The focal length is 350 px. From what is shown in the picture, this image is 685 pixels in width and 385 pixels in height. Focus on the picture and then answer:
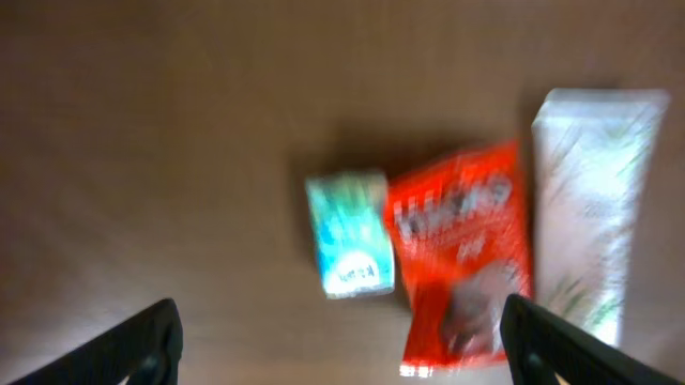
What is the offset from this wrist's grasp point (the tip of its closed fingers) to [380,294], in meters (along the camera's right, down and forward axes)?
(0.029, 0.043, 0.169)

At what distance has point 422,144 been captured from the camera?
0.786 feet

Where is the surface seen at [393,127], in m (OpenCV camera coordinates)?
(0.033, -0.044, 0.236)

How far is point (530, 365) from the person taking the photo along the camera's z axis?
80 millimetres

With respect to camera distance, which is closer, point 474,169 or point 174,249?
point 474,169

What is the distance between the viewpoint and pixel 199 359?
265mm

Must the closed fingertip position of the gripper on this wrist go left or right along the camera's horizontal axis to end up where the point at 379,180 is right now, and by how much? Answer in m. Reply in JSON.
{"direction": "right", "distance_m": 0.022}

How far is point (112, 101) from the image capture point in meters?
0.218

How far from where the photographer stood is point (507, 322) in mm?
91

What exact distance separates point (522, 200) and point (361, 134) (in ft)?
0.392

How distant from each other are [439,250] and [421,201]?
3.4cm

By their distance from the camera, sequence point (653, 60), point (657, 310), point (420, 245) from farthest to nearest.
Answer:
point (657, 310)
point (653, 60)
point (420, 245)

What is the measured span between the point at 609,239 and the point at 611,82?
0.356ft

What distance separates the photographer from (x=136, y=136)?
224 millimetres

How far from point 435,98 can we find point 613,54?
0.419 ft

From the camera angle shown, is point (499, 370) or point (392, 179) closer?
point (392, 179)

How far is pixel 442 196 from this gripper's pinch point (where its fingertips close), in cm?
13.9

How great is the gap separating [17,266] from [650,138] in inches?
18.06

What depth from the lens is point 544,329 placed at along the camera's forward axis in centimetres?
7.6

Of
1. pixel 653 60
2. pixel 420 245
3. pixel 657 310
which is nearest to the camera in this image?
pixel 420 245

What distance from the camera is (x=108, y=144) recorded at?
0.224 metres

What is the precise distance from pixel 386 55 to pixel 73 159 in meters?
0.215

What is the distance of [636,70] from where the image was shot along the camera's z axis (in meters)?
0.239

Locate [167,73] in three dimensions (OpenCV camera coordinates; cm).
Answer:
(-11.1, -7.6, 21.7)

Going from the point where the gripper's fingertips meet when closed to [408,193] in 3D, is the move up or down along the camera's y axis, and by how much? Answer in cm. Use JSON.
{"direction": "up", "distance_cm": 3.4}

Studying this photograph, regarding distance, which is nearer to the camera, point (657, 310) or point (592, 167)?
point (592, 167)

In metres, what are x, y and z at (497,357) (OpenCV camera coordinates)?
(0.103, 0.110, 0.232)
